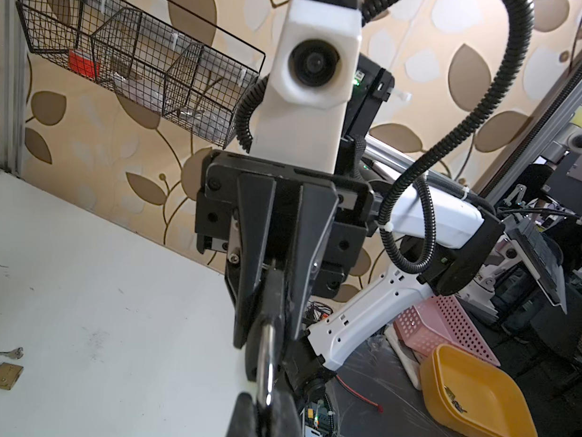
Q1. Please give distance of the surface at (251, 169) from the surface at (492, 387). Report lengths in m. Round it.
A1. 0.93 m.

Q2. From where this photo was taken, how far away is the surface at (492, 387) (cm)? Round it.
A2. 81 cm.

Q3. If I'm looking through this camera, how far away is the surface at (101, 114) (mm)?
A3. 699 mm.

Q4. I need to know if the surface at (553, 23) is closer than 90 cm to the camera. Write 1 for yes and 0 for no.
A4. 1

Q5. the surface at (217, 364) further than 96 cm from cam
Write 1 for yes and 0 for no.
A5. 0

